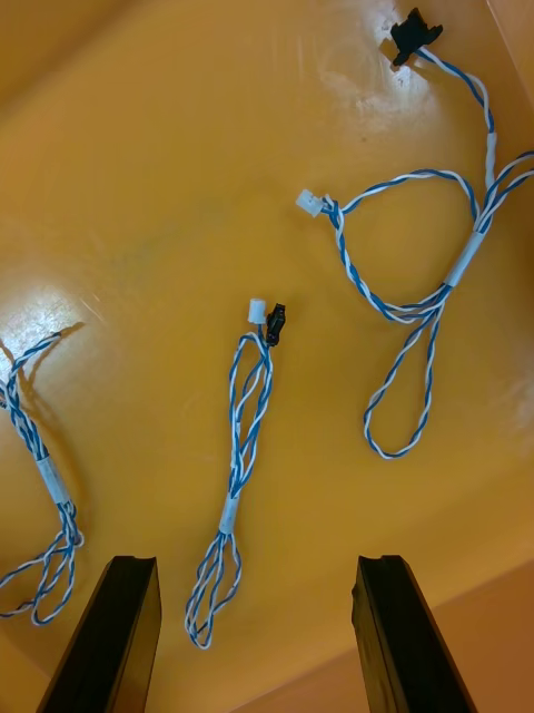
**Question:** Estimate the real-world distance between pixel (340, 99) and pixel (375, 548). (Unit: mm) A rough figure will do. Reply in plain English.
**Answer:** As the crow flies, pixel (340, 99) to pixel (375, 548) is 178 mm.

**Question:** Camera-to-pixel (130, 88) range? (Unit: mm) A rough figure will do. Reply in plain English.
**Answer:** The z-distance from the camera to pixel (130, 88) is 143 mm.

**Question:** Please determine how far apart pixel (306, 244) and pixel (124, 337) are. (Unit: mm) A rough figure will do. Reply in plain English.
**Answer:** In the real scene, pixel (306, 244) and pixel (124, 337) are separated by 76 mm, point to point.

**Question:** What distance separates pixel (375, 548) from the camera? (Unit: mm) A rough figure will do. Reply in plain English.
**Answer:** Pixel (375, 548) appears at a camera distance of 192 mm.

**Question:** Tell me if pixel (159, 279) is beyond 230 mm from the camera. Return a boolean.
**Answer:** False

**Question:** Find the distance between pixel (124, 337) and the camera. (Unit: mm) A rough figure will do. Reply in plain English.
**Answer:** From the viewpoint of this photo, pixel (124, 337) is 165 mm away.

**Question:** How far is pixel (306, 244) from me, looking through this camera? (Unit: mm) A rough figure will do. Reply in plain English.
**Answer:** The distance from the camera to pixel (306, 244) is 156 mm.

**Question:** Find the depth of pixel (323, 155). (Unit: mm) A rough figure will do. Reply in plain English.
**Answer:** Pixel (323, 155) has a depth from the camera of 148 mm.

